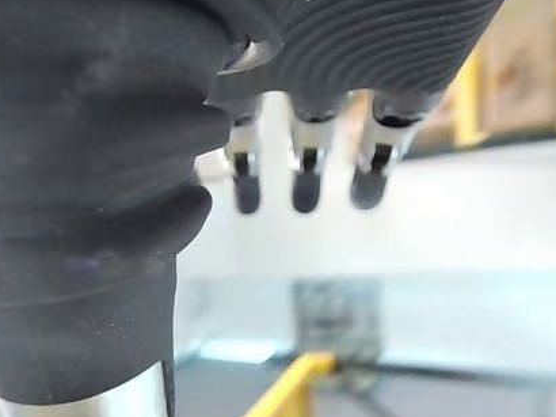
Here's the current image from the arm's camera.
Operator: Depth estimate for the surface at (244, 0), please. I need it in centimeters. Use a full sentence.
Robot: The surface at (244, 0) appears at a camera distance of 7.1 centimeters.
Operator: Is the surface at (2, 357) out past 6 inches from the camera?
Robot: No.
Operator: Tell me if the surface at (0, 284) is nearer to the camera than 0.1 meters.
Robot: Yes.
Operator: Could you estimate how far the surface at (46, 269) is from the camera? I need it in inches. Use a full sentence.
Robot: The z-distance from the camera to the surface at (46, 269) is 2.5 inches.
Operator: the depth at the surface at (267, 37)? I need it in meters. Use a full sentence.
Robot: From the viewpoint of this photo, the surface at (267, 37) is 0.081 meters away.
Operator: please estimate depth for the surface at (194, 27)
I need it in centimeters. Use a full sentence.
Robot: The camera is separated from the surface at (194, 27) by 6.9 centimeters.
